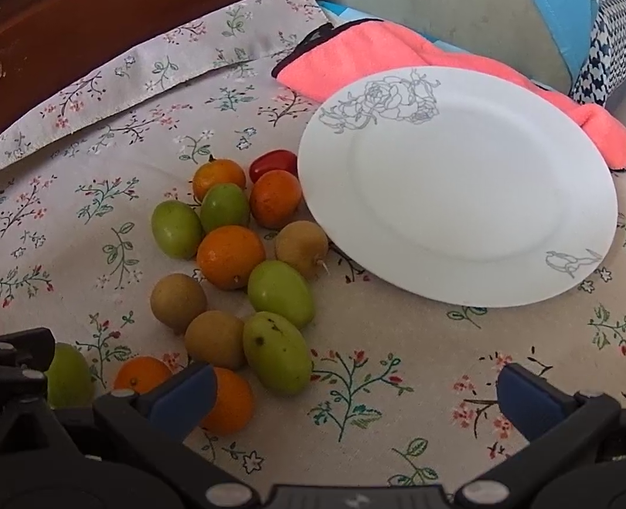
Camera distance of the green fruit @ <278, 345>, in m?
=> Maybe 0.17 m.
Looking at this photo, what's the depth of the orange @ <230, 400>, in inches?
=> Its depth is about 7 in.
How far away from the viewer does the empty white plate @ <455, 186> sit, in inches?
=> It's about 10 in away.
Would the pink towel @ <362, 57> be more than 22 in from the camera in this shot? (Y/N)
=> N
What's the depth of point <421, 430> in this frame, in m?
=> About 0.18 m from the camera.
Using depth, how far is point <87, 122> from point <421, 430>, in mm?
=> Around 327 mm, point to point.
